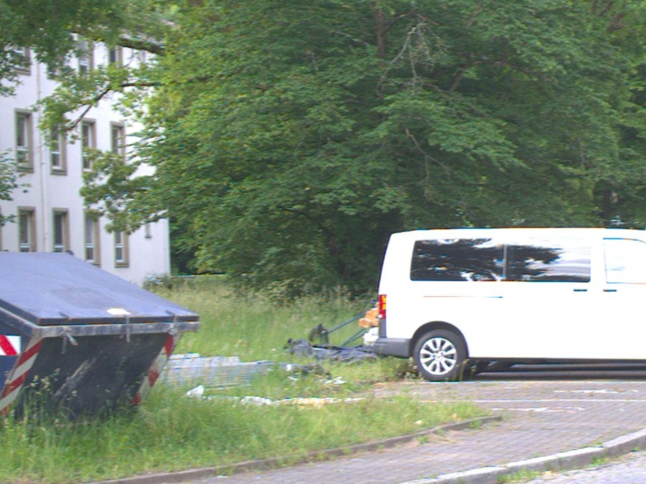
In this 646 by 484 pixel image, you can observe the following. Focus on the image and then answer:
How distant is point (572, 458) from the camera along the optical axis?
17279mm

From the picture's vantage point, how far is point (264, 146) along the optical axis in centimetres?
4845

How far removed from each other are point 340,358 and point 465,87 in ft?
60.2

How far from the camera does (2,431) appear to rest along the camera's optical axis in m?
15.6

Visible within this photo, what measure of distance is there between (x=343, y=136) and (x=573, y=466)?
3311 centimetres

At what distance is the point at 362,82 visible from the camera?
47.2 metres

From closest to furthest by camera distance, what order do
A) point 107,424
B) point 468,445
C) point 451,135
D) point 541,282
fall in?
point 107,424 → point 468,445 → point 541,282 → point 451,135

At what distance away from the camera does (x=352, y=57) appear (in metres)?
45.2

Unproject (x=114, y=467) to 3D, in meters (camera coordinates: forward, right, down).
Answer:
(15.87, -1.48, 1.59)

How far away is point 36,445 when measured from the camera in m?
15.8

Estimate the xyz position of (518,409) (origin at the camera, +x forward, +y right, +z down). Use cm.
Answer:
(2298, 201, 170)

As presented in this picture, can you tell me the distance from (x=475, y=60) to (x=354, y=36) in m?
2.55

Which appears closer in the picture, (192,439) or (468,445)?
(192,439)

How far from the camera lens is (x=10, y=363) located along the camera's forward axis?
53.2 ft

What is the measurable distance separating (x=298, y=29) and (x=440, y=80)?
143 inches

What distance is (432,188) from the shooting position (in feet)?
154

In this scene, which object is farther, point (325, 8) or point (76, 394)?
point (325, 8)

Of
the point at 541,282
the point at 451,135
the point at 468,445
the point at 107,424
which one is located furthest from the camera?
the point at 451,135

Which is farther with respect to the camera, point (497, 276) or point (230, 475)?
point (497, 276)

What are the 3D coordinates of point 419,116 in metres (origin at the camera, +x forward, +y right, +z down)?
(43.32, 1.87, -2.41)

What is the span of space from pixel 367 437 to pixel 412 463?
3.08 feet

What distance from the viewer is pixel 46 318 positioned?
52.4 feet

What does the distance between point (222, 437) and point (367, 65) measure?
29302 mm
